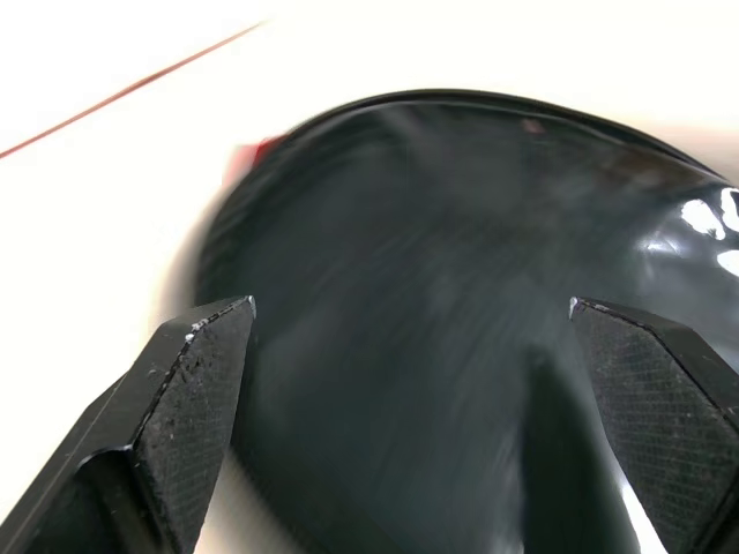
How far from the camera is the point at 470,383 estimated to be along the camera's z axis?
0.376 feet

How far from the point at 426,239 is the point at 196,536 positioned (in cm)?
10.5

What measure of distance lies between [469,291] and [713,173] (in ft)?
0.365

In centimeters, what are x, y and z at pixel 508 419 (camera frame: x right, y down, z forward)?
(3.3, 3.3, 10.7)

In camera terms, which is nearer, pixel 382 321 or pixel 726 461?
pixel 726 461

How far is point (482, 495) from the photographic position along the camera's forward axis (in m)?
0.100

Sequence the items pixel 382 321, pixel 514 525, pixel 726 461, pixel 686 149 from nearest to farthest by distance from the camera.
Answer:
1. pixel 726 461
2. pixel 514 525
3. pixel 382 321
4. pixel 686 149

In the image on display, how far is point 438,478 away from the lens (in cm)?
10.1

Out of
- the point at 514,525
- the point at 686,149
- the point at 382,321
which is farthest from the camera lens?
the point at 686,149

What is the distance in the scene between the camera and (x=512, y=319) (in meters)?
0.128

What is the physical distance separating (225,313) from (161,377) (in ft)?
0.071

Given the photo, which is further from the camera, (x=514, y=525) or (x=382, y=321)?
(x=382, y=321)

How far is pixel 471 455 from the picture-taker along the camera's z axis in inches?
4.10

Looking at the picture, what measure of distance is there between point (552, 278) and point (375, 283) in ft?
0.181

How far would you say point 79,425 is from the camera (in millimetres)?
60

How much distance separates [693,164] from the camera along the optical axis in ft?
0.569

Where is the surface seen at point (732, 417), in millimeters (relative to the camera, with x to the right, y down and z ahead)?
(46, 17, 56)

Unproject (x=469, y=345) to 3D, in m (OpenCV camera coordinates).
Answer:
(0.027, 0.018, 0.122)

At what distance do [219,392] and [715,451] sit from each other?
0.250 feet

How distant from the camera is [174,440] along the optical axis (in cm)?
6.6

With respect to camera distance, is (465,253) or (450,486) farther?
(465,253)

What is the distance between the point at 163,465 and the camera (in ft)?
0.205
